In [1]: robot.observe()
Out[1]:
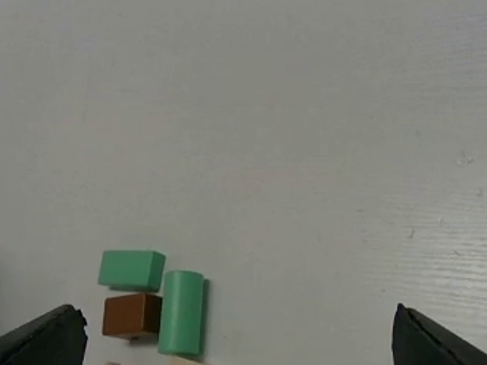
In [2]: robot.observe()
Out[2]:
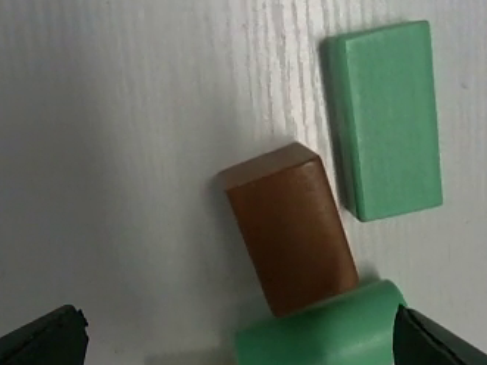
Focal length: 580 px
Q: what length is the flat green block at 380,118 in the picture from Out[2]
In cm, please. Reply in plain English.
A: At its longest, the flat green block at 380,118 in the picture from Out[2] measures roughly 5.9 cm.
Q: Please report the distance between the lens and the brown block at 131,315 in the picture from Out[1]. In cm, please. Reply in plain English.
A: From the lens, the brown block at 131,315 in the picture from Out[1] is about 43.6 cm away.
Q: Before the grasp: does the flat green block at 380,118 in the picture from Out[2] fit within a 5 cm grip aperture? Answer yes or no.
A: Yes.
